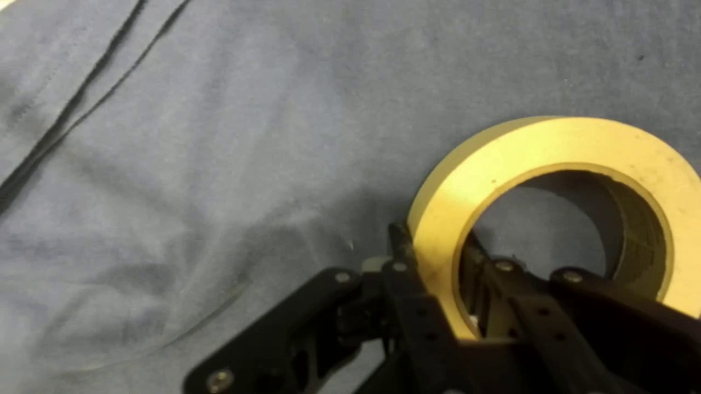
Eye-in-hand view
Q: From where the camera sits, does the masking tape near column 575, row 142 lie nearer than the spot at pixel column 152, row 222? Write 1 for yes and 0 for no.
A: 1
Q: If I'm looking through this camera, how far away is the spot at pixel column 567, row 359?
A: 8.0 centimetres
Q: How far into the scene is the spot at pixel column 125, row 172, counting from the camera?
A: 18.2 centimetres
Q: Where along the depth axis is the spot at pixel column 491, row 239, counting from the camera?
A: 18.2 centimetres
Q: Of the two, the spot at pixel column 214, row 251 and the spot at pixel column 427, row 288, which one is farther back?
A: The spot at pixel column 214, row 251
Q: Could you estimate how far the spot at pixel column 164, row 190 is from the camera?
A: 18.3 centimetres
